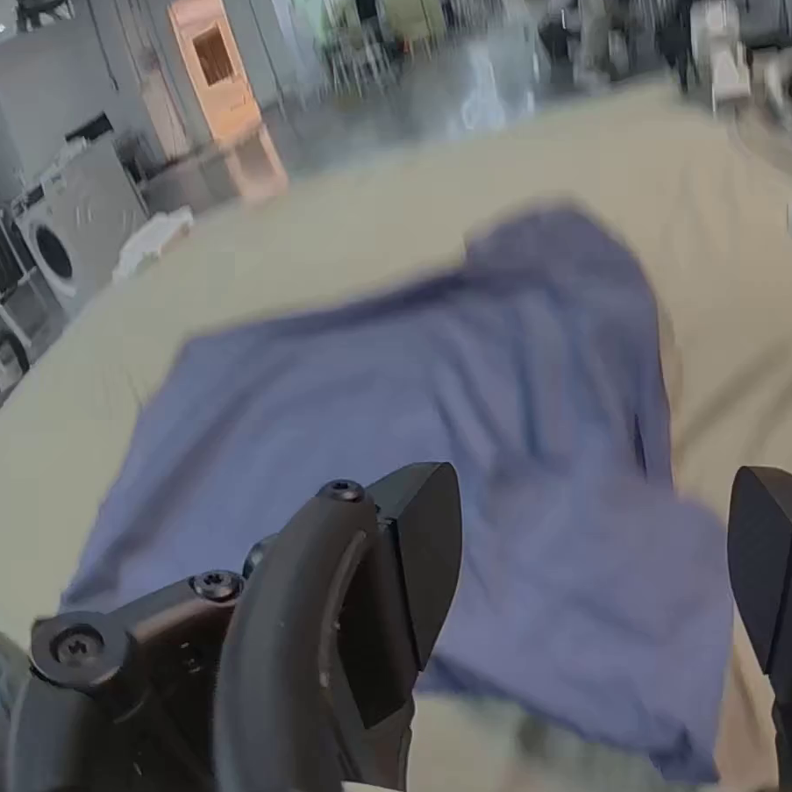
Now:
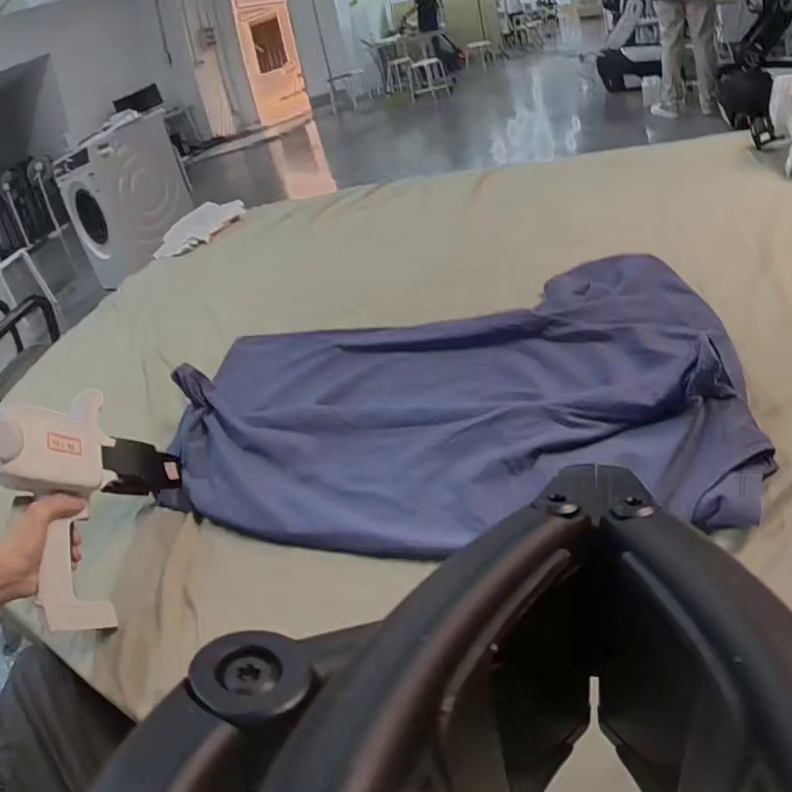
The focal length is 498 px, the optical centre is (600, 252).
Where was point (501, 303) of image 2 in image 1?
[424, 267]
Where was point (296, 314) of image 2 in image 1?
[239, 309]
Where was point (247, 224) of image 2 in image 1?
[196, 231]
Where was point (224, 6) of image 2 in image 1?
[164, 24]
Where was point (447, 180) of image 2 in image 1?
[382, 161]
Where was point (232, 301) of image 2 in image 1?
[183, 307]
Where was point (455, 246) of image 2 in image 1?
[385, 222]
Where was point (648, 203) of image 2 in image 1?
[572, 155]
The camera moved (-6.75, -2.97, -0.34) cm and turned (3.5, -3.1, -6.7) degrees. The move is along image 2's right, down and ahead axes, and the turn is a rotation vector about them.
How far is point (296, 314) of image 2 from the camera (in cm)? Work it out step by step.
Same point in image 1: (239, 309)
Lens distortion: too large to triangulate
Depth ≈ 65.1 cm
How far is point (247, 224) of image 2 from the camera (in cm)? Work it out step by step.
Same point in image 1: (196, 231)
Lens distortion: too large to triangulate
Depth ≈ 105.9 cm
